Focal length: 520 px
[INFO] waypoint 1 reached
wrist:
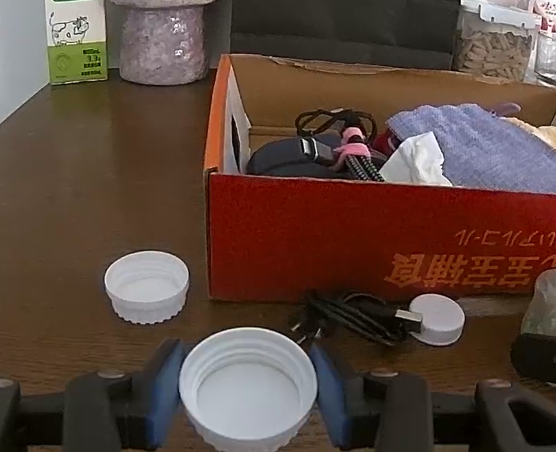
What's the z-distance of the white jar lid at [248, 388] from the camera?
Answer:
Around 133 mm.
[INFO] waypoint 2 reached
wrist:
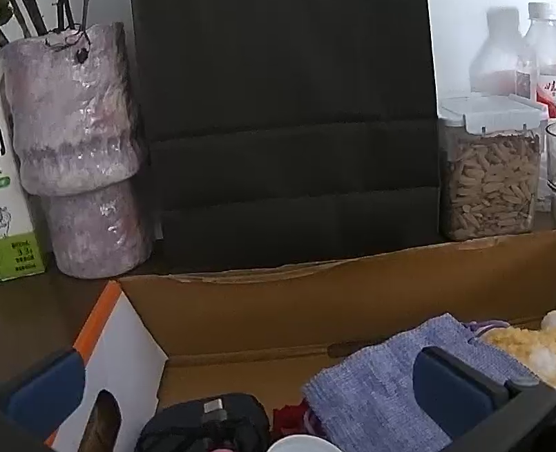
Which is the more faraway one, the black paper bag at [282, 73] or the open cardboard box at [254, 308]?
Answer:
The black paper bag.
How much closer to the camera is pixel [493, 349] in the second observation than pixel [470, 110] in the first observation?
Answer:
129 mm.
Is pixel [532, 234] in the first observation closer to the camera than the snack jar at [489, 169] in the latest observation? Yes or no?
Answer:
Yes.
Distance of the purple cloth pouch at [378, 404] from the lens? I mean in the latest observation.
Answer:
Around 218 mm.
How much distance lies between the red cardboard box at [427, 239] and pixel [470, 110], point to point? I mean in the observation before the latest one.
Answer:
Around 165 mm.
